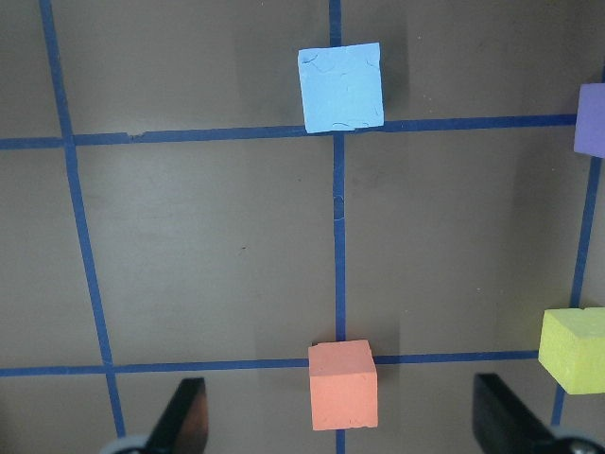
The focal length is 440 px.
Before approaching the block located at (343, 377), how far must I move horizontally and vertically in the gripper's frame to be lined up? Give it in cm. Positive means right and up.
(2.3, -10.4)
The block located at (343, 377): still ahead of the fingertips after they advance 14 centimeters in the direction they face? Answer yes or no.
yes
